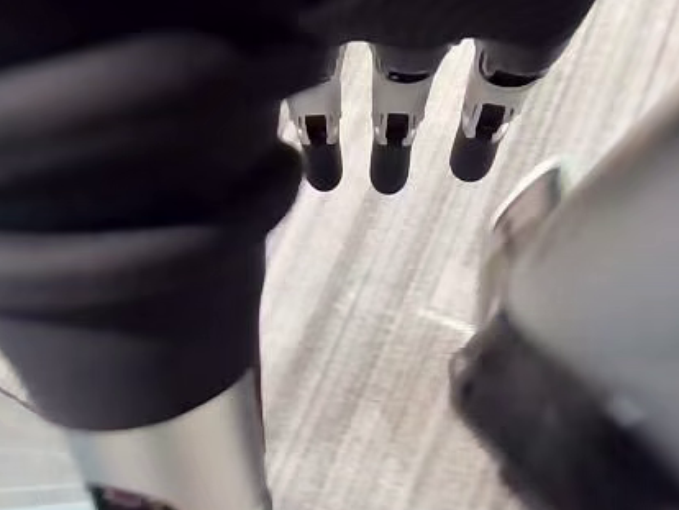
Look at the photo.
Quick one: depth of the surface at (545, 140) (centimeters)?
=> Roughly 43.9 cm.
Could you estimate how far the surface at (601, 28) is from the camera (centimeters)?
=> Roughly 44.3 cm.
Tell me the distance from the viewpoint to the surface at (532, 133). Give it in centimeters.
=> Roughly 44.7 cm.
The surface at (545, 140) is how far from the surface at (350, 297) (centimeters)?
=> Roughly 23.6 cm.
